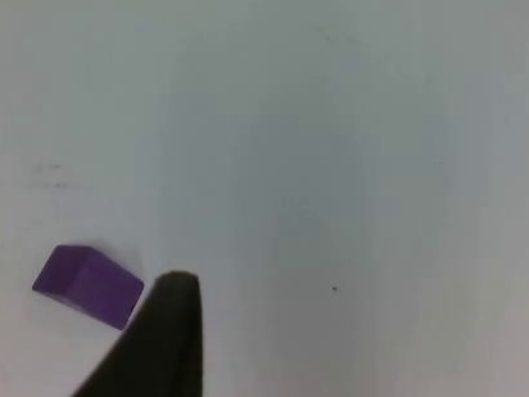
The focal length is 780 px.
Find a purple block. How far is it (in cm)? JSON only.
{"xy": [78, 276], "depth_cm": 41.7}
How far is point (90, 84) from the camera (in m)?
0.51
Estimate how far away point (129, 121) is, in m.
0.50
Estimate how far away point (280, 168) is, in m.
0.48
